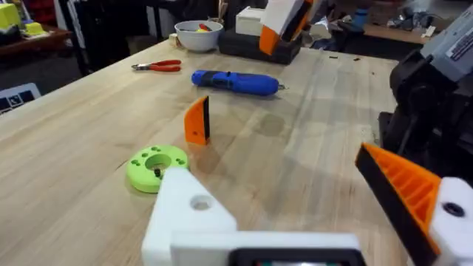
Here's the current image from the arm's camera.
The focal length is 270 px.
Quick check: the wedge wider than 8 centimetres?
Nope
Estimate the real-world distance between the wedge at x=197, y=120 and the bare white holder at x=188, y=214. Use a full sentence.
The bare white holder lies at a distance from the wedge of about 33.5 centimetres.
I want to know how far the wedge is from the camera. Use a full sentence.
The photo places the wedge at a depth of 44.5 centimetres.
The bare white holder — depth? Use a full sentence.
Seen from the camera, the bare white holder lies at a depth of 11.8 centimetres.
